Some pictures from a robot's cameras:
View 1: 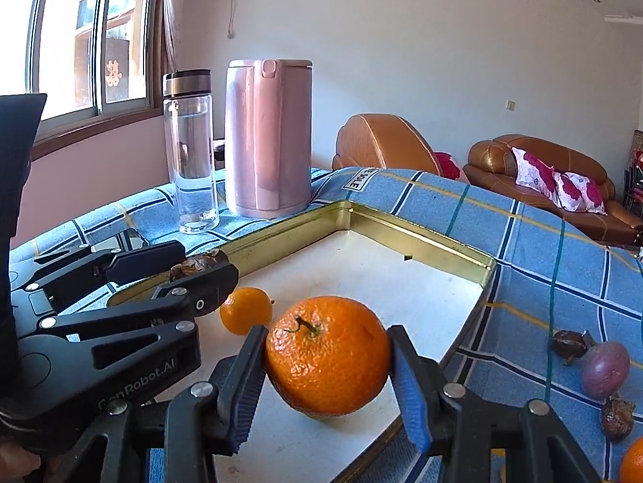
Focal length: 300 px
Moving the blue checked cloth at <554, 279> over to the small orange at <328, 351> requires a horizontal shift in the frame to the left.
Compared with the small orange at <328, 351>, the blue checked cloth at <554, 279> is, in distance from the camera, farther.
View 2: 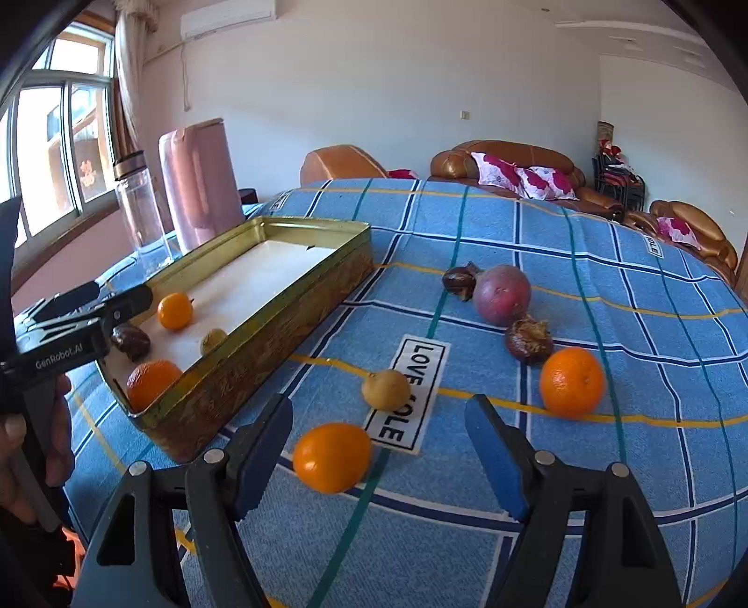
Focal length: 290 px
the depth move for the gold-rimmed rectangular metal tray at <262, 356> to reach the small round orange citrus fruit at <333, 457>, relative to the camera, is closer
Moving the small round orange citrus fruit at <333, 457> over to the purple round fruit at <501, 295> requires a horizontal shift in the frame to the right.
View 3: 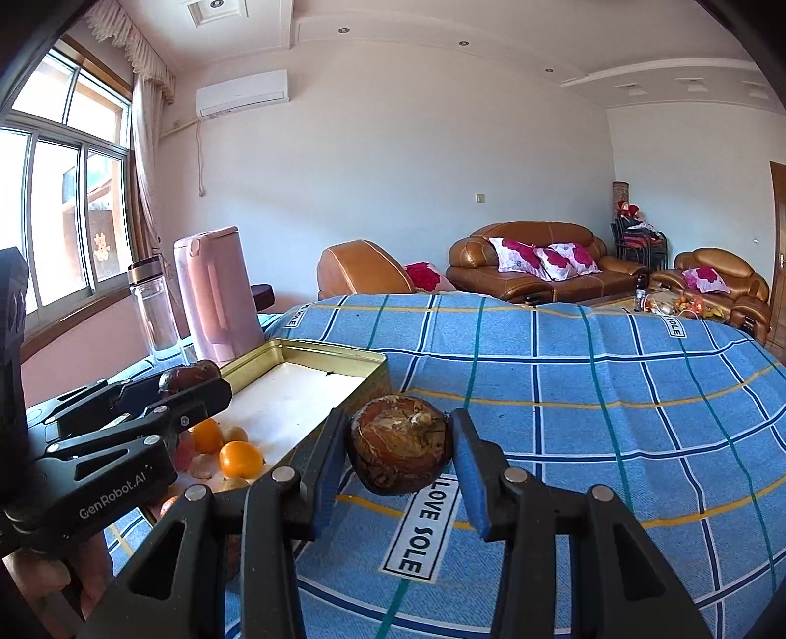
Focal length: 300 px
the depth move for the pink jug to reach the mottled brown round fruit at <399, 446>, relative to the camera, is closer
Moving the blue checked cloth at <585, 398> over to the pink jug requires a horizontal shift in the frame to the left.
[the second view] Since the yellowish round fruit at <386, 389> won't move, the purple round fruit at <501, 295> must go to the left in the image to meet it.
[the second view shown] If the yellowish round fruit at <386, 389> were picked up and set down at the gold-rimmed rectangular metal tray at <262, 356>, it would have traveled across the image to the left.
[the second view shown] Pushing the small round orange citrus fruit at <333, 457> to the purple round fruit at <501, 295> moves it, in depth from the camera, farther
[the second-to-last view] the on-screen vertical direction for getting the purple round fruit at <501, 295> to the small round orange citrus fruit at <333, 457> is down
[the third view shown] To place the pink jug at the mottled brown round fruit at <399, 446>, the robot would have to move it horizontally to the right in the image.
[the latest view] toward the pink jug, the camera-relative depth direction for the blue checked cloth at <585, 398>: farther
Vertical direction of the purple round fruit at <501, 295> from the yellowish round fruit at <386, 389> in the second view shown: up
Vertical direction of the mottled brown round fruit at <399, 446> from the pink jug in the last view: down
